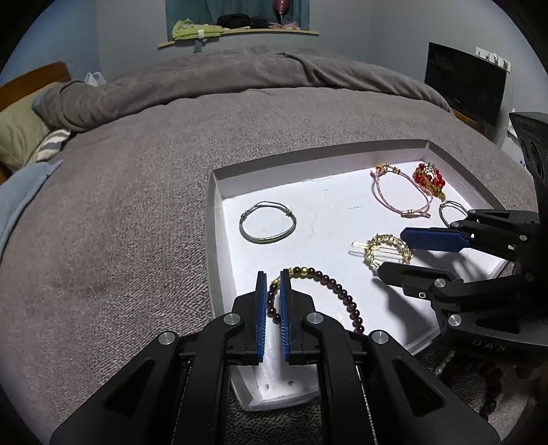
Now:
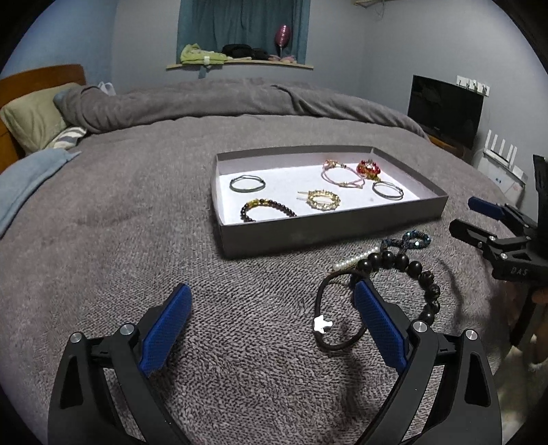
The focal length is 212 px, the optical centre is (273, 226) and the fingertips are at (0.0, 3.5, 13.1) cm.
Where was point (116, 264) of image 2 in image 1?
[97, 385]
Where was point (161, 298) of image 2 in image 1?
out of view
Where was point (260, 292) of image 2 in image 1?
out of view
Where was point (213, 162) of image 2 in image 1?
[211, 181]
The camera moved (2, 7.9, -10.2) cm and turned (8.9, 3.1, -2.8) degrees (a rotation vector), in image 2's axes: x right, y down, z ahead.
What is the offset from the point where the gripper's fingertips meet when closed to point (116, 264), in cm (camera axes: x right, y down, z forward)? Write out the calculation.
In image 1: (97, 385)
Lens distortion: too large to triangulate
Depth by eye ~ 14.5 cm
Right of the camera ~ -13.7 cm
Down from the camera ~ 3.3 cm
From the fingertips = (right, down, depth) - fingertips = (-13.7, 3.3, 14.5) - (0.0, 3.5, 13.1) = (-13.7, -0.2, 1.4) cm
Between the fingers? no
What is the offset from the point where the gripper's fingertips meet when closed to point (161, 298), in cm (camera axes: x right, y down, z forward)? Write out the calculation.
In image 1: out of view, so can't triangulate
Depth by eye ~ 12.2 cm
Right of the camera ~ -7.6 cm
Down from the camera ~ 4.8 cm
From the fingertips = (right, down, depth) - fingertips = (-7.6, 4.8, 12.2) - (0.0, 3.5, 13.1) = (-7.6, 1.3, -0.9) cm
Between the fingers? no
